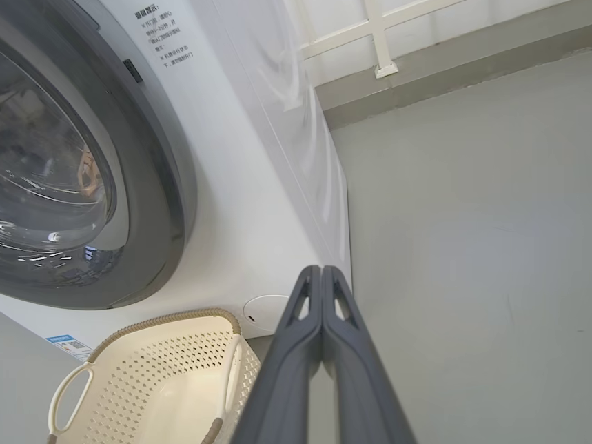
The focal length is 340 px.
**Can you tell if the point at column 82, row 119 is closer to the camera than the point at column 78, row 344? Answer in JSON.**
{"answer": true}

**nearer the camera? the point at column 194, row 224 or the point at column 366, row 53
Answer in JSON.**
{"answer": "point at column 194, row 224"}

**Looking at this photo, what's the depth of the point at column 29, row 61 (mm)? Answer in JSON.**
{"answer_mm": 258}

